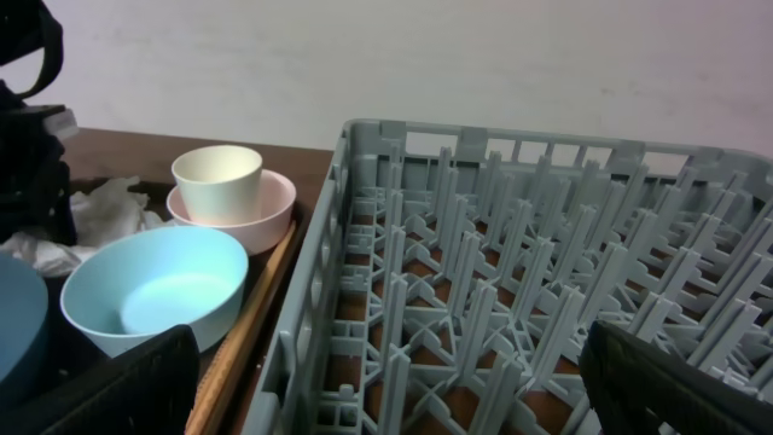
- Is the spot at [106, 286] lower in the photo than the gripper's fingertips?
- Nope.
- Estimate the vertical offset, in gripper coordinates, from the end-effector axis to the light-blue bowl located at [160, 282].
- The up/down offset of the light-blue bowl located at [160, 282] from the tool axis, in the tool frame, is 112mm down.
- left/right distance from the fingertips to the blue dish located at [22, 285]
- To line the gripper up with the blue dish located at [22, 285], it needs to move 250mm left.
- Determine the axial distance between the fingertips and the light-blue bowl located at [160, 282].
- In the gripper's forward direction, the gap from the tips to the light-blue bowl located at [160, 282] measures 197mm.
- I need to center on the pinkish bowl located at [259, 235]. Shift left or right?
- With respect to the fingers, the pinkish bowl located at [259, 235] is located on the left.
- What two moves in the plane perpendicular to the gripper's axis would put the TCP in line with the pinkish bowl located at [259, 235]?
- The sideways and vertical offset from the gripper's axis to the pinkish bowl located at [259, 235] is 114mm left and 92mm down.
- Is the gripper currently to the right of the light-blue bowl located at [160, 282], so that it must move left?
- yep
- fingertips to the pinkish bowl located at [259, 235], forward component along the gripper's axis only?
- In the gripper's forward direction, the gap from the tips to the pinkish bowl located at [259, 235] measures 243mm.
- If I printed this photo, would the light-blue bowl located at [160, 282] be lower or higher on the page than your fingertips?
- The light-blue bowl located at [160, 282] is higher in the photo.
